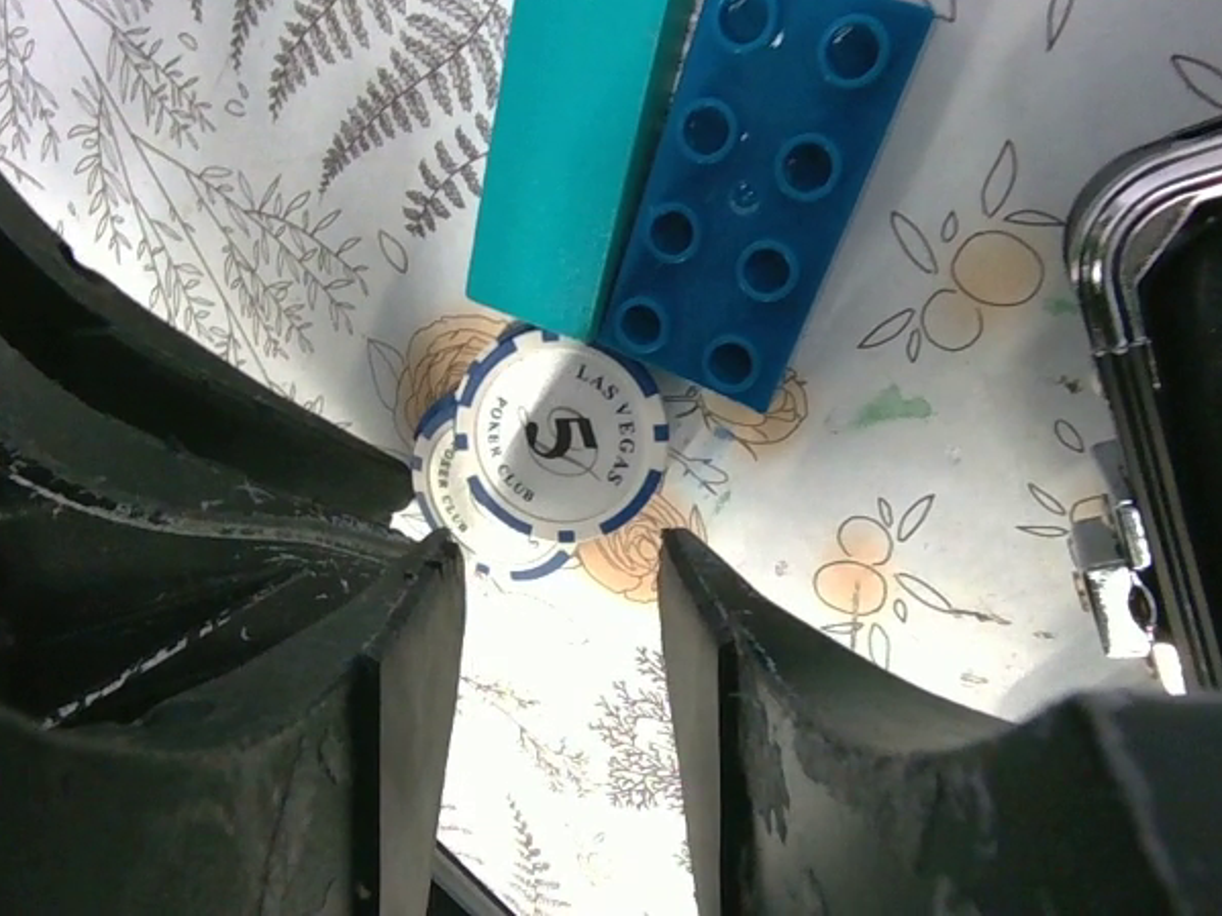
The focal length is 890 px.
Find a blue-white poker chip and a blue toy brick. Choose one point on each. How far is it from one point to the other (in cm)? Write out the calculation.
Blue-white poker chip: pixel (559, 421), depth ≈ 16.3 cm
Blue toy brick: pixel (806, 47), depth ≈ 12.6 cm
Gap in the image plane ≈ 6.4 cm
Depth gap = 16.3 − 12.6 = 3.7 cm
Total distance = √(gap in the image plane² + depth gap²) = √(6.4² + 3.7²) = 7.4 cm
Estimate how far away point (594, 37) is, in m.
0.133
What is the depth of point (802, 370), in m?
0.150
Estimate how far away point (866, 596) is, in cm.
15.9
